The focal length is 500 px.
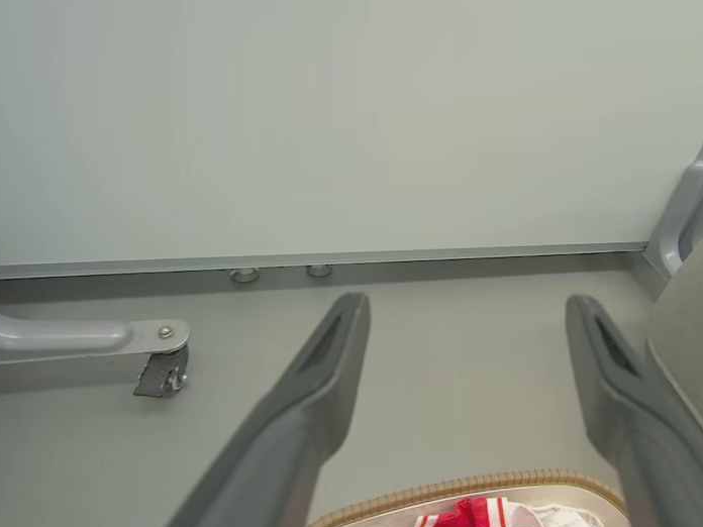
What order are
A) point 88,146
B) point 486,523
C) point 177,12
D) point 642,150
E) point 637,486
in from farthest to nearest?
point 642,150 > point 88,146 > point 177,12 > point 486,523 > point 637,486

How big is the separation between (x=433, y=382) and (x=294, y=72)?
0.402m

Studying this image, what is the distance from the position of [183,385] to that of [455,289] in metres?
0.403

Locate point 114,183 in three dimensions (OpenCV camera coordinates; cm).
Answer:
(-25.4, -8.8, 59.7)

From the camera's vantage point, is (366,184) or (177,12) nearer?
(177,12)

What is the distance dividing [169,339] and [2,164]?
242mm

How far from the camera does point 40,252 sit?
64.3 cm

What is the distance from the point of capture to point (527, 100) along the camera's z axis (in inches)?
22.94

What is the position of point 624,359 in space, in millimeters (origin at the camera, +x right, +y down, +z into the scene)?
(47, 17, 77)

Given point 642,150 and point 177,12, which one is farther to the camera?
point 642,150

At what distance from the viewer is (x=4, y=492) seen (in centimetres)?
52.5

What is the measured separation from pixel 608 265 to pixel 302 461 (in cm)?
90.0

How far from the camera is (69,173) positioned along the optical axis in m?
0.584

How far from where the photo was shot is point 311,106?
1.850ft

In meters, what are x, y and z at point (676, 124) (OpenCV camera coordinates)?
(0.461, -0.203, 0.625)

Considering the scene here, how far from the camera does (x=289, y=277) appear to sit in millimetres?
779

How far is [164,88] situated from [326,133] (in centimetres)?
16.7

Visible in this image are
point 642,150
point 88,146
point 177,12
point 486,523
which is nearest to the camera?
point 486,523

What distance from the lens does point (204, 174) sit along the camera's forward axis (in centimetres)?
60.2

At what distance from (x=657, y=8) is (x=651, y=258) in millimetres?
408

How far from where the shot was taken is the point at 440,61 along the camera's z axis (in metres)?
0.543

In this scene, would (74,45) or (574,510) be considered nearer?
(574,510)

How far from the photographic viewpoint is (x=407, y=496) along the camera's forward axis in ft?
1.192
